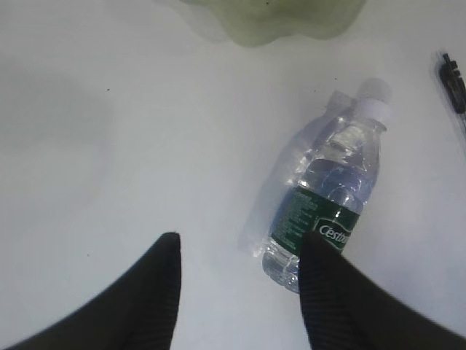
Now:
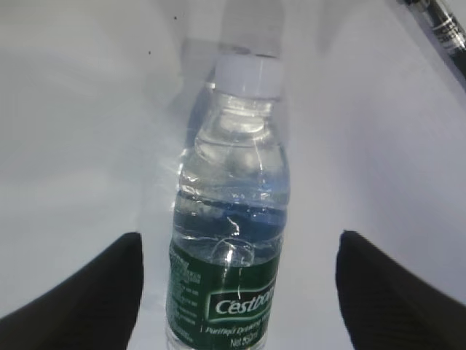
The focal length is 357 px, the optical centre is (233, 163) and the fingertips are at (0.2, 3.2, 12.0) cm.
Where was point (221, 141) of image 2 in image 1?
[350, 139]
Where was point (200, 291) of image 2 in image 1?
[313, 216]
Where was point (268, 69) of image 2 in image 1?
[388, 110]
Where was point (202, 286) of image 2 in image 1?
[315, 213]
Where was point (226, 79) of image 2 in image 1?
[365, 108]
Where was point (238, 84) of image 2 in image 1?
[372, 112]
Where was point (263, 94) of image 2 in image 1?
[382, 121]
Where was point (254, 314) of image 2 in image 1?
[337, 245]
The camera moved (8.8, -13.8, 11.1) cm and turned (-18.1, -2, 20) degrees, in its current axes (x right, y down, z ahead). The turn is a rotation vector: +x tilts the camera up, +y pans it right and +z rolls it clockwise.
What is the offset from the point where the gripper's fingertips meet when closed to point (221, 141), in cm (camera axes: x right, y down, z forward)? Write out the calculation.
In image 1: (350, 139)
Lens distortion: small
Without the rotation = (350, 139) rotated by (18.1, 2, -20) degrees = (338, -27)
Shift in y = -27 - 141 = -168 px
Pixels from centre = -27 - 163 = -190 px
Depth = (focal length × move down - pixels from centre × move ahead) / shift = (357 × (-13.8) - (-190) × 11.1) / (-168) = (-4926.6 - (-2109)) / (-168) = -2817.6 / (-168) = 16.8 cm
Right of the camera = (x - centre x) × depth / focal length = (221 - 233) × 16.8 / 357 = -0.6 cm
Down from the camera = (y - centre y) × depth / focal length = (141 - 163) × 16.8 / 357 = -1.0 cm
From the fingertips = (right, down, depth) - fingertips = (-0.6, -1.0, 16.8) - (0.2, 3.2, 12.0) = (-0.8, -4.2, 4.8) cm
If I closed now, would that point be between the fingertips? no
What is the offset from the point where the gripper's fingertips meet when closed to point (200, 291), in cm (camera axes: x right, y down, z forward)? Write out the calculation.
In image 1: (313, 216)
Lens distortion: small
Without the rotation = (313, 216) rotated by (18.1, 2, -20) degrees = (321, 71)
Shift in y = 71 - 291 = -220 px
Pixels from centre = 71 - 163 = -92 px
Depth = (focal length × move down - pixels from centre × move ahead) / shift = (357 × (-13.8) - (-92) × 11.1) / (-220) = (-4926.6 - (-1021.2)) / (-220) = -3905.4 / (-220) = 17.8 cm
Right of the camera = (x - centre x) × depth / focal length = (200 - 233) × 17.8 / 357 = -1.6 cm
Down from the camera = (y - centre y) × depth / focal length = (291 - 163) × 17.8 / 357 = 6.4 cm
From the fingertips = (right, down, depth) - fingertips = (-1.6, 6.4, 17.8) - (0.2, 3.2, 12.0) = (-1.8, 3.2, 5.8) cm
If I closed now, would that point be between the fingertips? no
